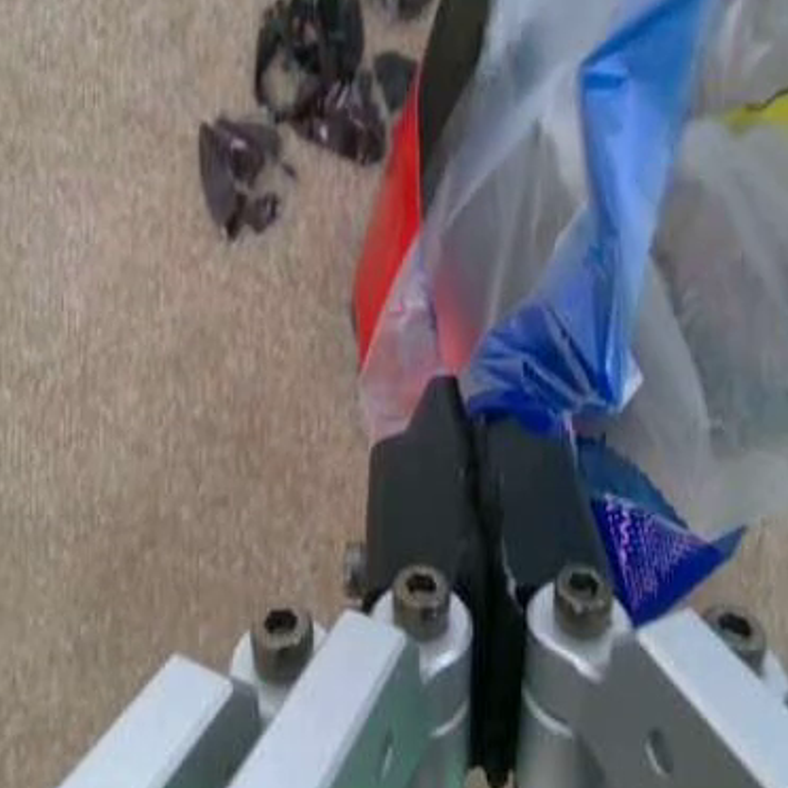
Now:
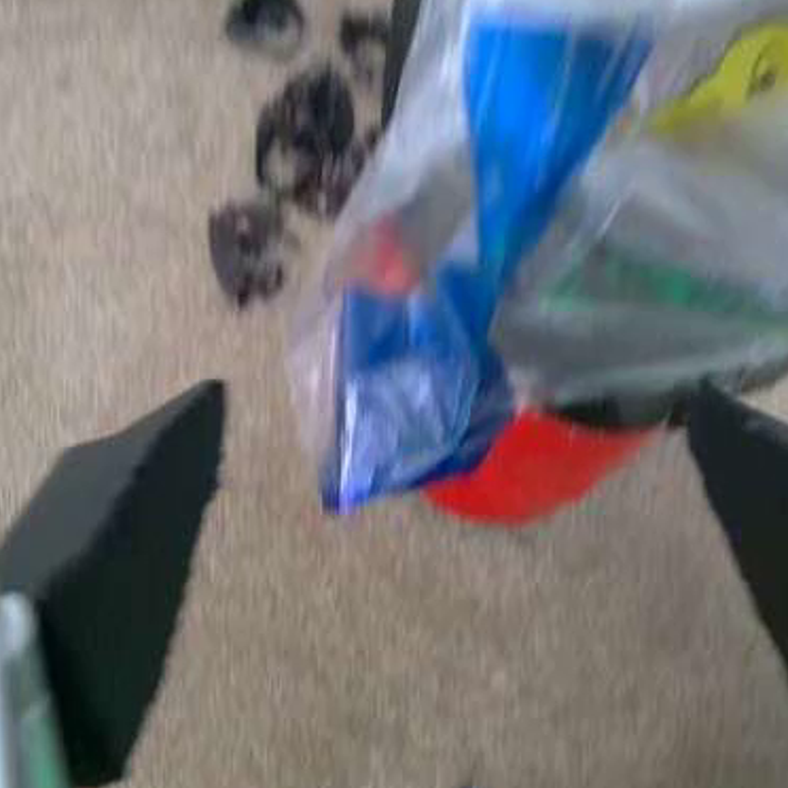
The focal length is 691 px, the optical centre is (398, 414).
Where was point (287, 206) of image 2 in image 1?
[285, 130]
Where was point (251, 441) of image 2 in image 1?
[231, 386]
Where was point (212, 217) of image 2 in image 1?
[204, 128]
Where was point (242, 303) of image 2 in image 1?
[231, 233]
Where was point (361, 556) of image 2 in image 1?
[339, 523]
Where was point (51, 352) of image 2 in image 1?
[16, 255]
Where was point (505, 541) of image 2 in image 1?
hidden
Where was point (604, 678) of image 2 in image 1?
hidden
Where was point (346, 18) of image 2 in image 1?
out of view
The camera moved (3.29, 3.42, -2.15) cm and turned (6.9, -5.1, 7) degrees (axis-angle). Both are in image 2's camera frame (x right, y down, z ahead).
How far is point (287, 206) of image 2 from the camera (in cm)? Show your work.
In image 1: (285, 130)
Lens distortion: small, but non-square pixels can throw off triangulation
Depth: about 49.1 cm
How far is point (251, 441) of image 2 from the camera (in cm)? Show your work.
In image 1: (231, 386)
Lens distortion: small
Without the rotation = (231, 386) rotated by (-6.9, 5.1, -7) degrees = (297, 486)
Shift in x = 297 - 251 = 46 px
Pixels from centre = 297 - 398 = -101 px
Depth = (focal length * move right - pixels from centre * move ahead) / shift = (691 * 3.29 - (-101) * (-2.15)) / 46 = (2273.39 - 217.15) / 46 = 2056.24 / 46 = 44.7 cm
